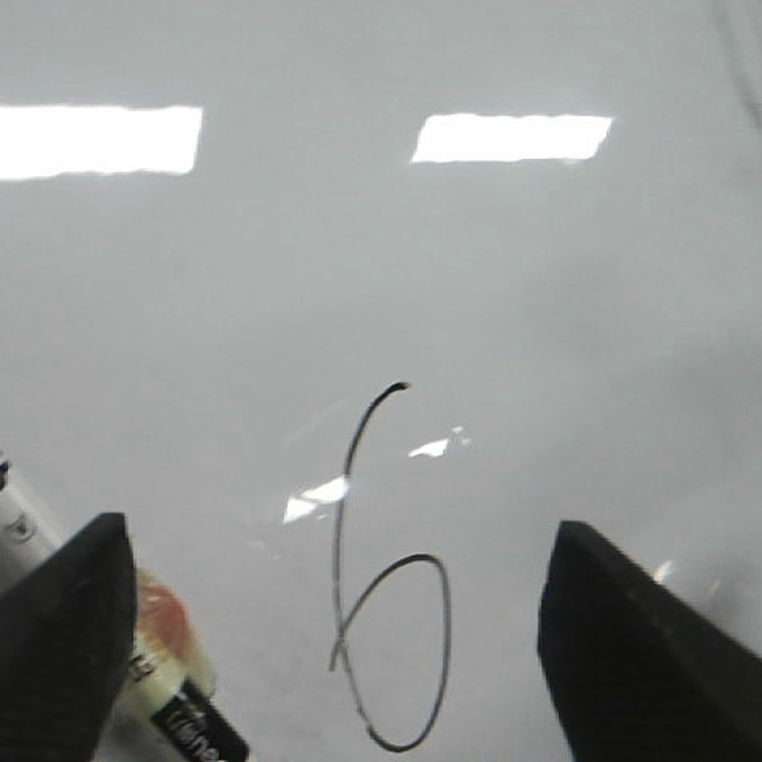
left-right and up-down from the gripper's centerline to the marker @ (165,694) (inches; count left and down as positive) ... (1.7, 3.1)
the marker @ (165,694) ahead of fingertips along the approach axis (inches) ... 2.3
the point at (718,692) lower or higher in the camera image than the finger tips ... lower
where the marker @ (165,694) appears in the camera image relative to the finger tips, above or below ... below
